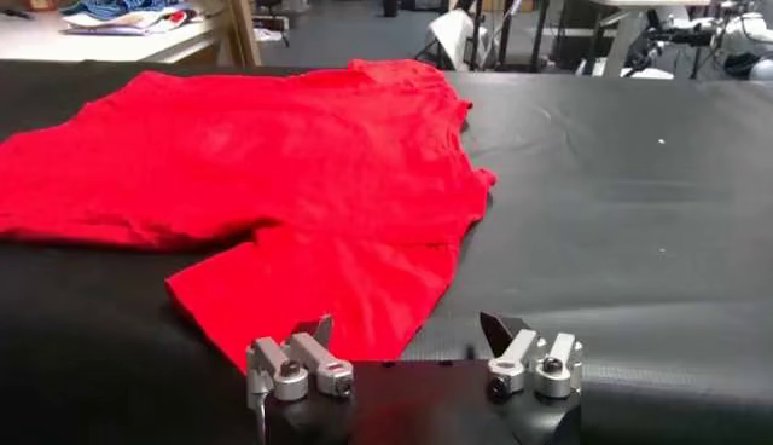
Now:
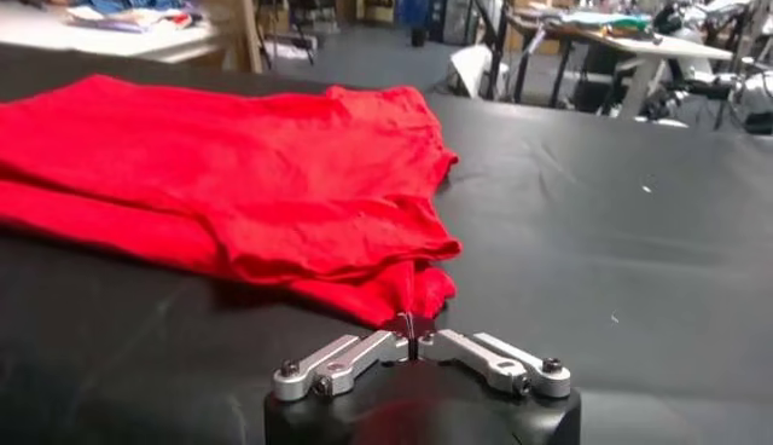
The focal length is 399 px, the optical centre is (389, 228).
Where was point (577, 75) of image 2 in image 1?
[555, 31]
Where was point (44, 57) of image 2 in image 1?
[67, 71]
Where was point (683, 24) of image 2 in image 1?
out of view
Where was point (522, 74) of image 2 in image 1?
[505, 37]
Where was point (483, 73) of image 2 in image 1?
[466, 39]
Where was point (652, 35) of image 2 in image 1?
out of view
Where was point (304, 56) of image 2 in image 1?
[279, 38]
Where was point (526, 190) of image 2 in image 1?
[557, 153]
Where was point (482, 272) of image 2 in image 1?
[543, 225]
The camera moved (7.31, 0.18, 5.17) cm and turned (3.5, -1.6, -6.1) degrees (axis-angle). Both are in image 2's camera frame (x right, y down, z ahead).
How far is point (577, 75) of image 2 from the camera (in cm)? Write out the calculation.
Same point in image 1: (555, 31)
Lens distortion: small
Corrected for the turn = (555, 31) rotated by (-3.5, 1.6, 6.1) degrees = (582, 77)
Disparity in x = 582 - 577 = 5 px, too small to triangulate
Depth by eye ≈ 366.4 cm
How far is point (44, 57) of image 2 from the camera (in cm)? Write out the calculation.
Same point in image 1: (67, 71)
Lens distortion: small
Corrected for the turn = (67, 71) rotated by (-3.5, 1.6, 6.1) degrees = (109, 70)
Disparity in x = 109 - 44 = 65 px
Pixels from centre = 109 - 389 = -280 px
Depth = (focal length × move right - pixels from centre × move ahead) / disparity = (399 × 7.31 - (-280) × 5.17) / 65 = (2916.69 - (-1447.6)) / 65 = 4364.29 / 65 = 67.1 cm
